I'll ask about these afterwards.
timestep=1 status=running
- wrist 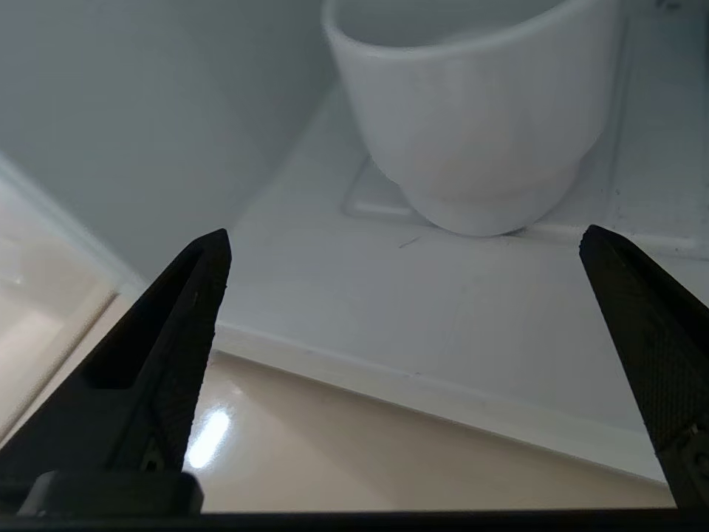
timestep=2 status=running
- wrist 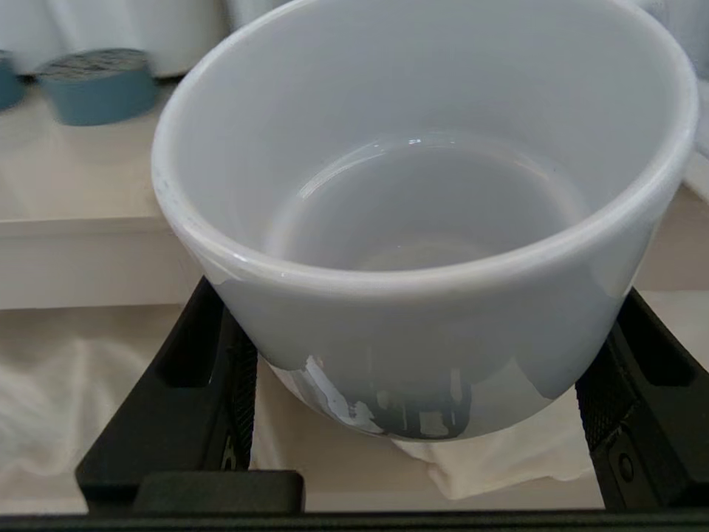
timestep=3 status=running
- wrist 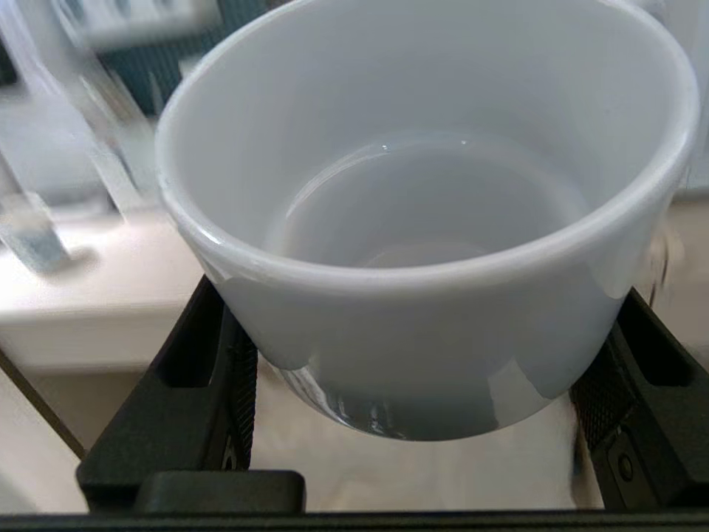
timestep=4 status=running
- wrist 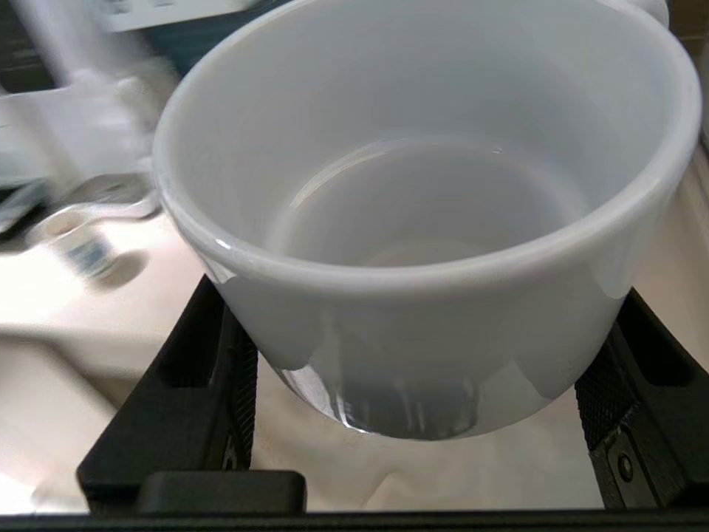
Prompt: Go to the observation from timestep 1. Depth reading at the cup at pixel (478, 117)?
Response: The depth is 5.0 inches.

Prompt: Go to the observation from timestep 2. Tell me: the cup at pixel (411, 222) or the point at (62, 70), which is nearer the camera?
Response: That would be the cup at pixel (411, 222).

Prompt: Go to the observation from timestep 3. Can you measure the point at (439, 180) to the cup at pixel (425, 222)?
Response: That's roughly 0.5 inches.

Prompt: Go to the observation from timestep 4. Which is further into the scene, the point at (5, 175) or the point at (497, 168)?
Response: It's the point at (5, 175).

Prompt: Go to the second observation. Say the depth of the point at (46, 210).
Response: The depth is 15.8 inches.

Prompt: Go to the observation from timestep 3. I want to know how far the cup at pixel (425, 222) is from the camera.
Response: It's about 5.0 inches away.

